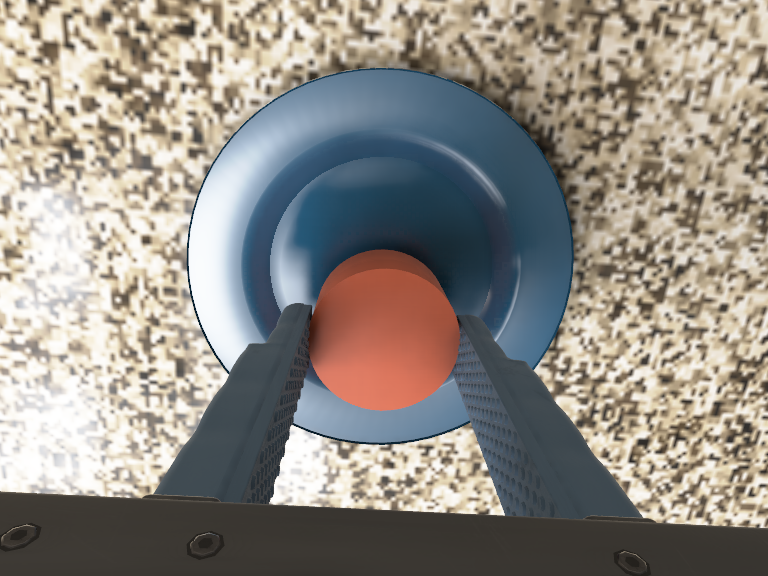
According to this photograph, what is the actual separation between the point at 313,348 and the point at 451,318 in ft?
0.182

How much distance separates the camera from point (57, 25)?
0.209 meters

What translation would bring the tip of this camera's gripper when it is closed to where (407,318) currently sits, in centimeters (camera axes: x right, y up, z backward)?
(1.0, 0.8, 1.6)

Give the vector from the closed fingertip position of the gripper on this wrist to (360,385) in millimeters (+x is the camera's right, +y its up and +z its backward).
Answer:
(-9, -19, 9)

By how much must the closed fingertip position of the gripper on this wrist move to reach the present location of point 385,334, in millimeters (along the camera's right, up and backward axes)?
(1, 2, 15)

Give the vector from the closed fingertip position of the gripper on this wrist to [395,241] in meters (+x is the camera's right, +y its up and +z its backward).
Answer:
(0.006, 0.042, -0.027)

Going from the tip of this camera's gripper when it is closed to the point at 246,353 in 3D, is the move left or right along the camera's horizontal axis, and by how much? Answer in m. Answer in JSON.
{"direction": "left", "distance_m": 0.041}

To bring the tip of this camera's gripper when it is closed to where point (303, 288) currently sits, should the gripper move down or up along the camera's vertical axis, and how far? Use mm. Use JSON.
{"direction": "up", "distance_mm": 20}

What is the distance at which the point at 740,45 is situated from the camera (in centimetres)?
22.0

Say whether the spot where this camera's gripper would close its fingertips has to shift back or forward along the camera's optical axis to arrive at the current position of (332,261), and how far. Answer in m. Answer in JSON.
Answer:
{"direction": "forward", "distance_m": 0.029}

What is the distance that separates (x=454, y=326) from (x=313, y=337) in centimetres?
5.5

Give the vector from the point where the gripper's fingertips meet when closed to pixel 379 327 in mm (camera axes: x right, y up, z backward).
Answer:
(-1, 5, 15)

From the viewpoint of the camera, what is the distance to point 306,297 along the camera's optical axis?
24.1 cm

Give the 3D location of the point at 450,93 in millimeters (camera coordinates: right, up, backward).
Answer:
(28, 83, -209)

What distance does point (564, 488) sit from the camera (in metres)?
0.100

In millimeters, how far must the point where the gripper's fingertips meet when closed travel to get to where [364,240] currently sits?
51

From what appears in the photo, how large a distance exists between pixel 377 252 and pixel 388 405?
0.065 meters

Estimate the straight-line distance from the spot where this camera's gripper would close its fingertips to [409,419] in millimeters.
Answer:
66

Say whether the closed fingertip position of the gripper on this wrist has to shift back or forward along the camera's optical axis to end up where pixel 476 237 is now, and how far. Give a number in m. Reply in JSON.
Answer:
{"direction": "forward", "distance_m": 0.028}

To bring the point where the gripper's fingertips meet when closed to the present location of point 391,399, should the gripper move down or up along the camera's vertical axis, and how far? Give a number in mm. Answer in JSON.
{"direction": "down", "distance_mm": 25}
